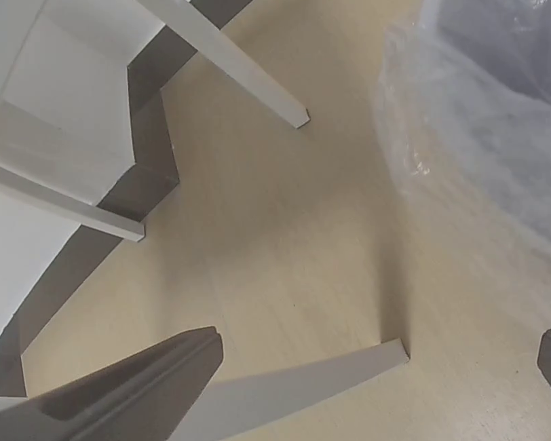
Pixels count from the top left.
distance from camera to point <74, 205>? I need it in mm. 554 mm
Which object has the greater depth, point <236, 282> or point <200, 20>? point <236, 282>
I wonder if point <279, 41> is further away from the camera than point <339, 112>. Answer yes or no. yes
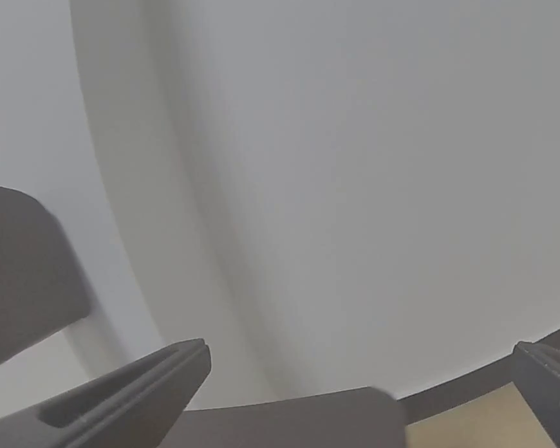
distance from camera to point <187, 255>? I need it in mm. 606 mm
I wonder if point <206, 105> is further away from the camera than point <76, 367>. Answer yes or no. yes
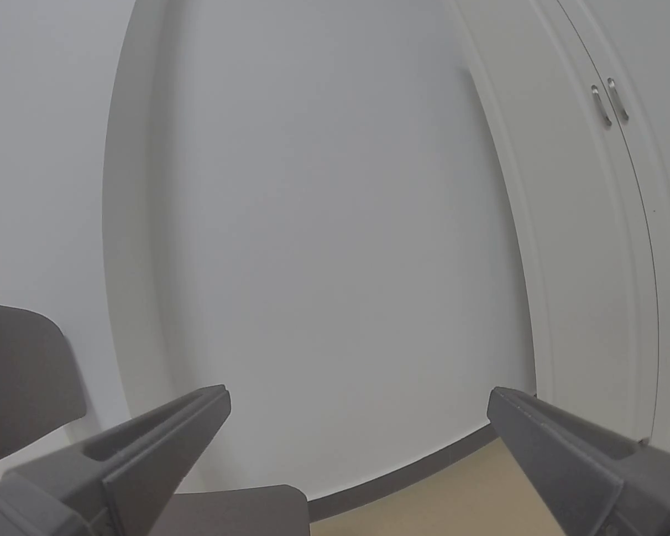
distance from camera to point <257, 180>? I need it in mm. 804 mm
I wonder if point <130, 244> is further away from the camera than point <415, 370>. Answer yes or no. no
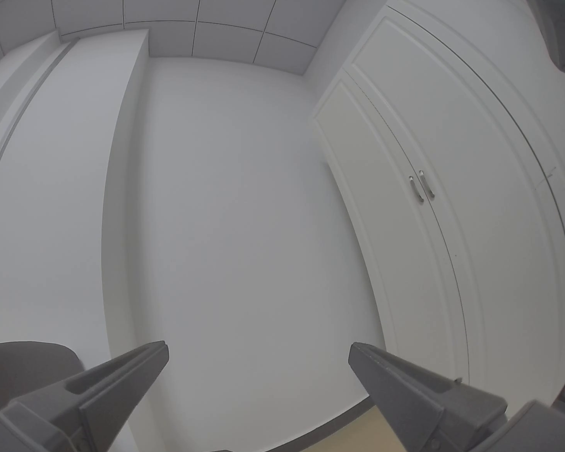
distance from camera to point <401, 171>? I need it in mm. 741 mm
I wonder if point <256, 322> is further away from the camera than point <414, 200>. Answer yes or no. yes
